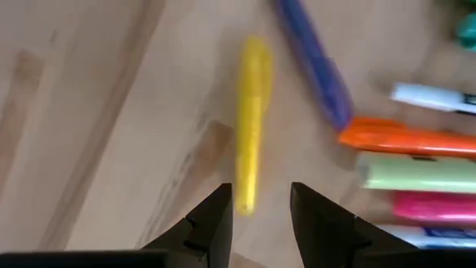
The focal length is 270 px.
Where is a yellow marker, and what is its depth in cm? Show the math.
Location: (256, 58)
Edge pixels: (245, 215), (259, 38)
Size in pixels = √((259 − 245)² + (215 − 38)²) = 178 px
True size ≈ 9.2 cm
Depth = focal length × true size ÷ size in pixels = 270 × 9.2 ÷ 178 = 14.0 cm
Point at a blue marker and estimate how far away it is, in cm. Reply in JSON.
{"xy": [322, 73], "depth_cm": 12.7}
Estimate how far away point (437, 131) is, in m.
0.14
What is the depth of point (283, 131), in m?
0.14
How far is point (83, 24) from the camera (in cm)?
13.4
